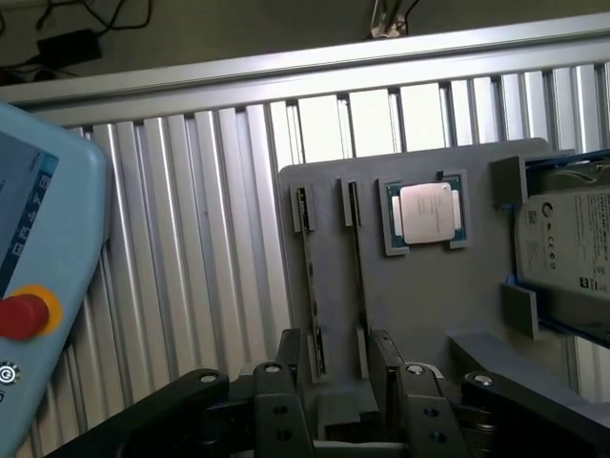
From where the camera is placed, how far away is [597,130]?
291 mm

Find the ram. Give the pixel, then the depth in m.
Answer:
(311,286), 0.278 m

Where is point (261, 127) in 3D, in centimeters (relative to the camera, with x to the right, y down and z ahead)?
(-3.3, -8.3, 29.2)

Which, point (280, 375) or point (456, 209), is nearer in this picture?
point (280, 375)

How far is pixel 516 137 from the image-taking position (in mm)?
289

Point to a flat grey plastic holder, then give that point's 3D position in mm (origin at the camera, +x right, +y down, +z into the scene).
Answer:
(429, 305), at (96, 56, 288)

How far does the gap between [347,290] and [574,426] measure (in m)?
0.210

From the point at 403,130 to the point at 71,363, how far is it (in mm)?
326

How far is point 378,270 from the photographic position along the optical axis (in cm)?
28.7

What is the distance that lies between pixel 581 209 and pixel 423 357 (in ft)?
0.493

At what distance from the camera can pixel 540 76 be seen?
0.289m

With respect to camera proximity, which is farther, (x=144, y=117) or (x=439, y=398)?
(x=144, y=117)

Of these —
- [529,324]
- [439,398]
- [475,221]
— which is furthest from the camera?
[475,221]

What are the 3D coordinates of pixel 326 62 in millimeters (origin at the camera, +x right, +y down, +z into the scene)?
(17, -131, 287)

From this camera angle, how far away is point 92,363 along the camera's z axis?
0.299 metres

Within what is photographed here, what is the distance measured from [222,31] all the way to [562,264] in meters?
1.151

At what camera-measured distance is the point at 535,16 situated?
1.075m

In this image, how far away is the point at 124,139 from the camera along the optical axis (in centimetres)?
29.2

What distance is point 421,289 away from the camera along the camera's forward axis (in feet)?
0.942
